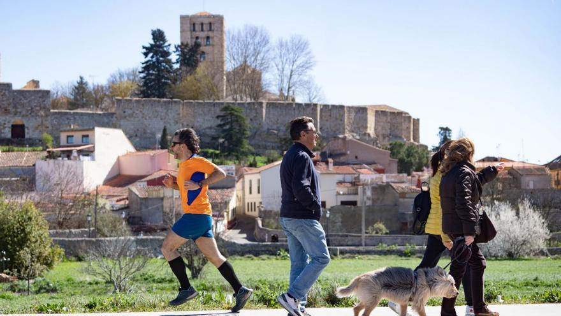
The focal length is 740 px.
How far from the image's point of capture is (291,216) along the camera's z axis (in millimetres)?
5973

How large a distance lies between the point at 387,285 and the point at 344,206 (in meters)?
37.3

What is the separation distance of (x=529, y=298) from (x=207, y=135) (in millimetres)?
53276

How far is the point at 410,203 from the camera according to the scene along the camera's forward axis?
44.0 metres

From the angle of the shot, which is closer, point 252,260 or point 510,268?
point 510,268

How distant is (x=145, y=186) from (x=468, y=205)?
125ft

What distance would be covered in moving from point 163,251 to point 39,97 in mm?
54392

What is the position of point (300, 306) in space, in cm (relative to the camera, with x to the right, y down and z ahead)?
(17, 122, 608)

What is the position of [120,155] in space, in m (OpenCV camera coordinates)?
(-11.38, -0.18, 52.22)

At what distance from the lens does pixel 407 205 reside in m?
43.9

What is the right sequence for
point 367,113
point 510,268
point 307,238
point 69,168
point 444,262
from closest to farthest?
point 307,238 → point 510,268 → point 444,262 → point 69,168 → point 367,113

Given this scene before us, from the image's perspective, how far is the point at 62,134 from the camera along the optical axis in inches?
2079

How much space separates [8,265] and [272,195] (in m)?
22.6

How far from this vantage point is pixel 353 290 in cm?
574

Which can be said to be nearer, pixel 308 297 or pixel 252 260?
pixel 308 297

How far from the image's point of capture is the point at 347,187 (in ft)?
153

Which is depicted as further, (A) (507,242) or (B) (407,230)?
(B) (407,230)

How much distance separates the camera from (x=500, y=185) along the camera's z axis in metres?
47.6

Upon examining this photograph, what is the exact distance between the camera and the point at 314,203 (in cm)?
579

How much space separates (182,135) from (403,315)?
2.48m

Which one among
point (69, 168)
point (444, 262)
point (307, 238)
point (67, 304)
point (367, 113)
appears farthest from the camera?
point (367, 113)

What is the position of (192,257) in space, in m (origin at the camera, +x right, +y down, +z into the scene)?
(-2.75, 3.10, 22.95)

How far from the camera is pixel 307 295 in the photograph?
7004 mm
